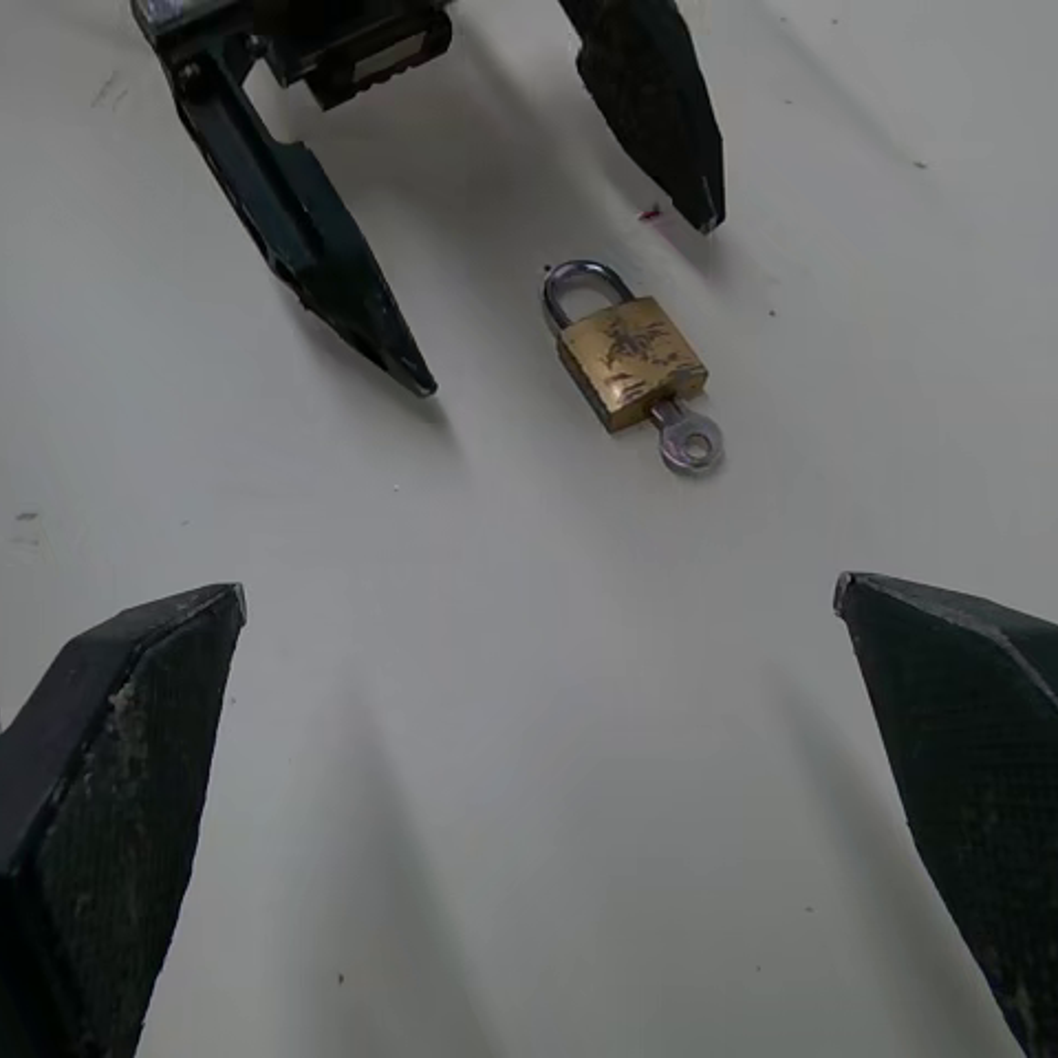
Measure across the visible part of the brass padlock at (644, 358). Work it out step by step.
Actual span ≈ 2.5 cm
Edges: (589, 401), (679, 333)
Span in pixels = √((679 − 589)² + (401 − 333)²) = 113 px
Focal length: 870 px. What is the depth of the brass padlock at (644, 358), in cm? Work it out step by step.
Depth = focal length × actual span ÷ span in pixels = 870 × 2.5 ÷ 113 = 19.2 cm
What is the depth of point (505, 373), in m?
0.193
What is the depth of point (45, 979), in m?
0.059
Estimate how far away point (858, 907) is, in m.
0.136
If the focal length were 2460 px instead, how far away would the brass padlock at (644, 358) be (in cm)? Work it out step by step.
Depth = focal length × actual span ÷ span in pixels = 2460 × 2.5 ÷ 113 = 54.4 cm
